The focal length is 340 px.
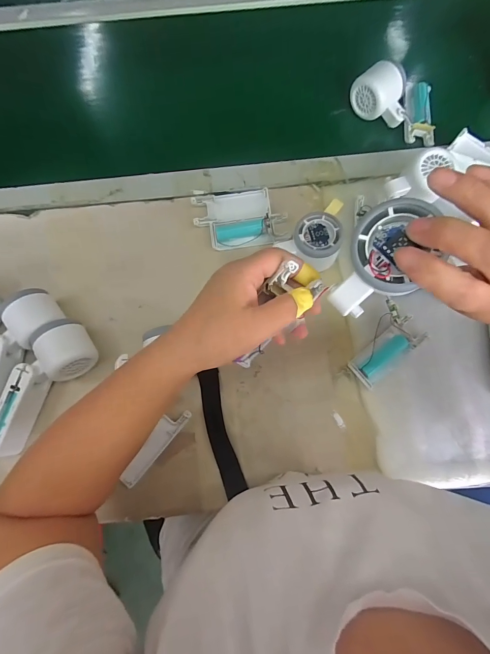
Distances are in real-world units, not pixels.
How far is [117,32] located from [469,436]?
860 mm

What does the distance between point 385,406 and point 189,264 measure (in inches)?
11.94

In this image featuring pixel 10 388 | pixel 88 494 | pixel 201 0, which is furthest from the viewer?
pixel 201 0

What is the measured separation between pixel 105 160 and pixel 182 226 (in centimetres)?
43.5

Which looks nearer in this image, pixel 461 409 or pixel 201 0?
pixel 461 409

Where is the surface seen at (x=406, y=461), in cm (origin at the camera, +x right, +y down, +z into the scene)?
(18.5, 15.3, 38.3)

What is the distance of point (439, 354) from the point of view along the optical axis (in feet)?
1.348

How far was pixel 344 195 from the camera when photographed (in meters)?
0.457

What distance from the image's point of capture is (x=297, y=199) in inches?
18.46

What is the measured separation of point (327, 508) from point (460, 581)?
87mm

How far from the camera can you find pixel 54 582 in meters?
0.202

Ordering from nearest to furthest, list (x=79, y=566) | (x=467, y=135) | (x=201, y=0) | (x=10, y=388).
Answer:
(x=79, y=566) → (x=10, y=388) → (x=467, y=135) → (x=201, y=0)

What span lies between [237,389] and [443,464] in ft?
0.820

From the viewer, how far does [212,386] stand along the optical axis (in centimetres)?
41.0

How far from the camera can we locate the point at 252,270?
237mm

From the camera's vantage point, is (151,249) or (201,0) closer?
(151,249)

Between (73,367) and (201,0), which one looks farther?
(201,0)

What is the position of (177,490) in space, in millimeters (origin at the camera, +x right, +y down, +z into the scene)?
(-78, 188, 387)

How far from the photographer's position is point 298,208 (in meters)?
0.465

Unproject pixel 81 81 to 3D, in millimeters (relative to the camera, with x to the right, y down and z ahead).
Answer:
(-320, -478, 655)

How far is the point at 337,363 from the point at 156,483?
25.7 centimetres

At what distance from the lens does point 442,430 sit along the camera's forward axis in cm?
39.0

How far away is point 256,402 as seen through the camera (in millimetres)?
407
